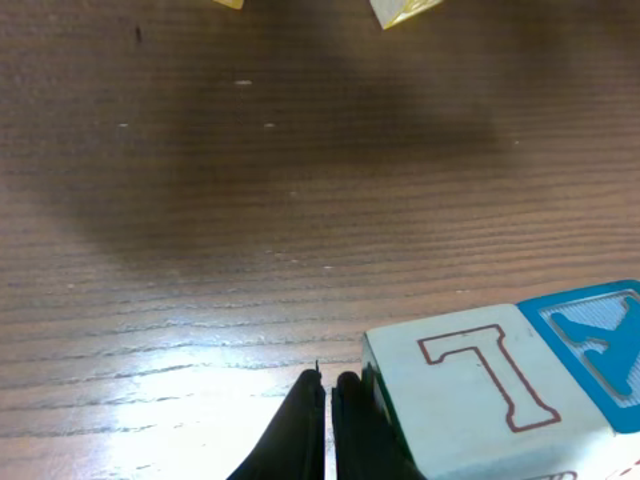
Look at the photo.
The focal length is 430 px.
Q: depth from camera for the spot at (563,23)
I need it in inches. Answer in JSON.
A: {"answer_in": 7.3}
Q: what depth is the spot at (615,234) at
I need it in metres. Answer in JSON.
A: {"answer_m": 0.199}
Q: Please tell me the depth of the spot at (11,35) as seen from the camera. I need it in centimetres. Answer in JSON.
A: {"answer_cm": 14.1}
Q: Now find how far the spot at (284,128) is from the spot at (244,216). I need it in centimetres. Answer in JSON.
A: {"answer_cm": 3.6}
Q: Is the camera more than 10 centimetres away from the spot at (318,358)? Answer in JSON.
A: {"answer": true}
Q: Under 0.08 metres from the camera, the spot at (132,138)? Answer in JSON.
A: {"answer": false}
